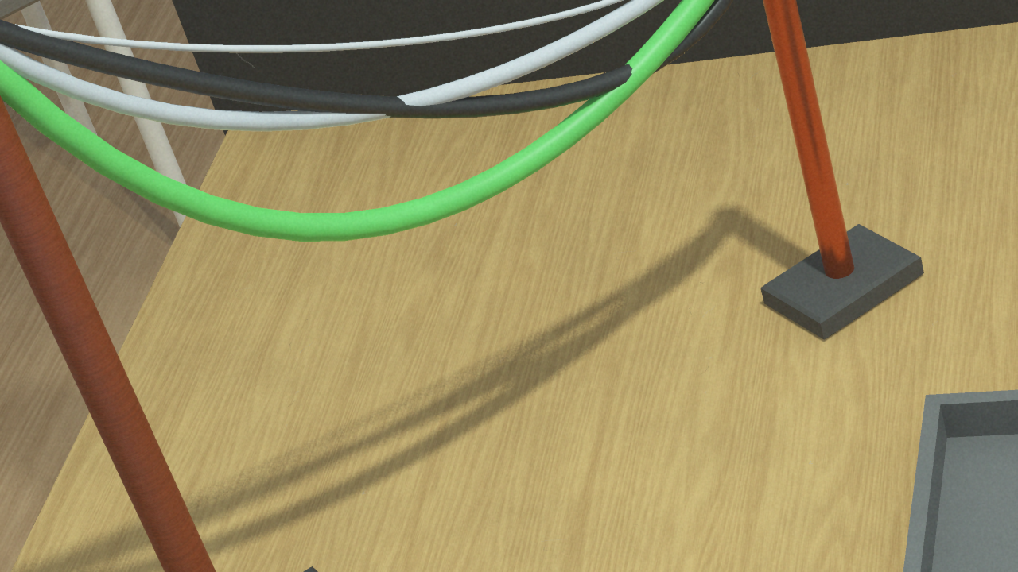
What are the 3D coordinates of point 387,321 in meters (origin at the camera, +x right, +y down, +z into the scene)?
(-0.070, 0.021, 1.375)

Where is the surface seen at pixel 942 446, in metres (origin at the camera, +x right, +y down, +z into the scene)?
(0.211, 0.078, 1.152)

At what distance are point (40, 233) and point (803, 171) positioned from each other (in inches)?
16.88

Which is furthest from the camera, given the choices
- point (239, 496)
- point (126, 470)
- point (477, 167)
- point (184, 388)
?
point (477, 167)

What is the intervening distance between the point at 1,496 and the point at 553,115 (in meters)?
1.417

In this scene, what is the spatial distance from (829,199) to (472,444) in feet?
0.750

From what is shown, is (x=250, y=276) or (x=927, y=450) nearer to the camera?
(x=927, y=450)

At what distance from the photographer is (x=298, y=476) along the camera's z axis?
4.200ft

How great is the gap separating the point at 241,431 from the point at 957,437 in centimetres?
40.3

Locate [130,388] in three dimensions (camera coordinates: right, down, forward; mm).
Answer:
(-167, 45, 1049)

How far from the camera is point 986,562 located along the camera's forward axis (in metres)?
1.091

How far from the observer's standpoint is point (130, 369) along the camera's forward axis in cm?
140.3

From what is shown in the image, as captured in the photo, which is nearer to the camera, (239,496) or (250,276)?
(239,496)

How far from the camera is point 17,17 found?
3.751 metres

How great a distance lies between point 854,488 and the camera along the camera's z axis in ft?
3.801

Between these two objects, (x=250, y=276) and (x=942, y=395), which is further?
(x=250, y=276)

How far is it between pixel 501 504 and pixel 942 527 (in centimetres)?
23.1

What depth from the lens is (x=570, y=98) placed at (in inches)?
44.30

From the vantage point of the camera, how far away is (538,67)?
1109 mm

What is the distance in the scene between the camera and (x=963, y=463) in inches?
45.20

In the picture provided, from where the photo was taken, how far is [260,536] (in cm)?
124.7

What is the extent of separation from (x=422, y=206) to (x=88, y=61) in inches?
7.48

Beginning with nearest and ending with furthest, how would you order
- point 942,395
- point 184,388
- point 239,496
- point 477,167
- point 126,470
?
point 126,470
point 942,395
point 239,496
point 184,388
point 477,167
